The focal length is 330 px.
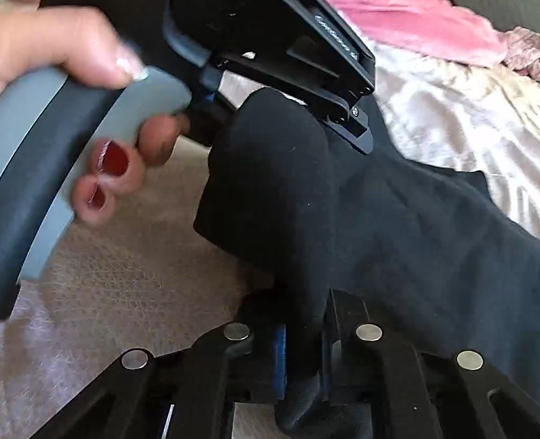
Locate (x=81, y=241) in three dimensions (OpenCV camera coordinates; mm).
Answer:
(-103, 14, 158)

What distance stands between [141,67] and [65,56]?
1.06 inches

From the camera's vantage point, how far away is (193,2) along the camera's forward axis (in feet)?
0.245

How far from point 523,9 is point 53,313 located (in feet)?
6.807

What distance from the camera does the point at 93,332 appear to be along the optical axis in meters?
0.129

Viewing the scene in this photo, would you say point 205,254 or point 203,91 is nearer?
point 203,91

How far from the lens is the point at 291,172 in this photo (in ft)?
0.320

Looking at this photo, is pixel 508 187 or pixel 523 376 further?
pixel 508 187

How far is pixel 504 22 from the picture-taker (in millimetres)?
1185

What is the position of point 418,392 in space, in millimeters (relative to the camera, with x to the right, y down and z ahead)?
(29, 36, 55)

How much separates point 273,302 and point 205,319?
0.055 meters

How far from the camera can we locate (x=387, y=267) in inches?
6.08

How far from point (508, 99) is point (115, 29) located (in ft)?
2.794

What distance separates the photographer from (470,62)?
2.376ft

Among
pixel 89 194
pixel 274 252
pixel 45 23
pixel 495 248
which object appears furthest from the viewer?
pixel 495 248

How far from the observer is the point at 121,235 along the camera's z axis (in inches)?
6.59

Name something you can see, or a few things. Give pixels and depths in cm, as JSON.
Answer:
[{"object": "soft black knit garment", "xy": [439, 241], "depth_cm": 17.1}]

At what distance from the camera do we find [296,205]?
0.318ft
